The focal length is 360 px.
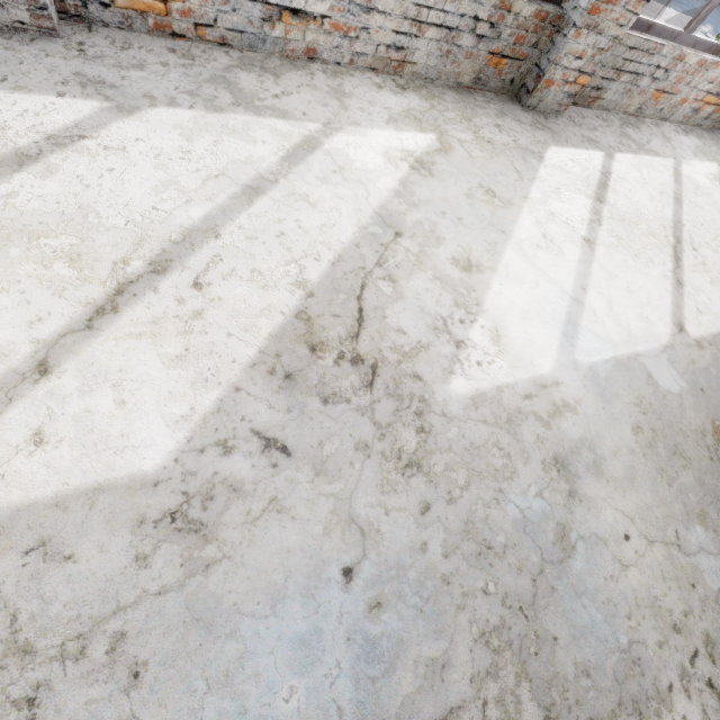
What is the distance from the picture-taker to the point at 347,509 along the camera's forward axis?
155 cm

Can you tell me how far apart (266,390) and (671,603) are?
229cm

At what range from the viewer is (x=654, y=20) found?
3.66m

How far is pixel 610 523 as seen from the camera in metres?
1.91

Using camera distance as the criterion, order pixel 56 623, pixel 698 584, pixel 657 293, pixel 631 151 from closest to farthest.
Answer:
pixel 56 623 < pixel 698 584 < pixel 657 293 < pixel 631 151

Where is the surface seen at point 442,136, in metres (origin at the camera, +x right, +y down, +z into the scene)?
(0.70, -1.89, 3.05)

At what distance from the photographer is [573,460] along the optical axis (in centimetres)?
201

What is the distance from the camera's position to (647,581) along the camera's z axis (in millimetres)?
1832

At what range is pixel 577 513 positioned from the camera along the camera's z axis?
74.0 inches

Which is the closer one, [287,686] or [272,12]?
[287,686]

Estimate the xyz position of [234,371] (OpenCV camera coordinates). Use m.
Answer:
(-0.58, 0.05, 1.66)

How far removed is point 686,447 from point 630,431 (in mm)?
452

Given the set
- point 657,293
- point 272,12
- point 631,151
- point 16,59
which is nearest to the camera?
point 16,59

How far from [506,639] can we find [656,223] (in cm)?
395

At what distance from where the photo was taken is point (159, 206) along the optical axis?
75.7 inches

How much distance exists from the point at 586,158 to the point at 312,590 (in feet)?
14.8

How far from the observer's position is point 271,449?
156 centimetres

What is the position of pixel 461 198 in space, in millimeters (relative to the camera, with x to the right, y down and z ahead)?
(779, -1235, 2754)

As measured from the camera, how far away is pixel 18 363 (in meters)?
1.42

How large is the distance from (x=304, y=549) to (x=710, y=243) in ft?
15.9

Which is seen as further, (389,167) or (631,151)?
(631,151)

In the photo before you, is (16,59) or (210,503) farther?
(16,59)

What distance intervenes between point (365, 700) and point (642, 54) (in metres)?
5.94
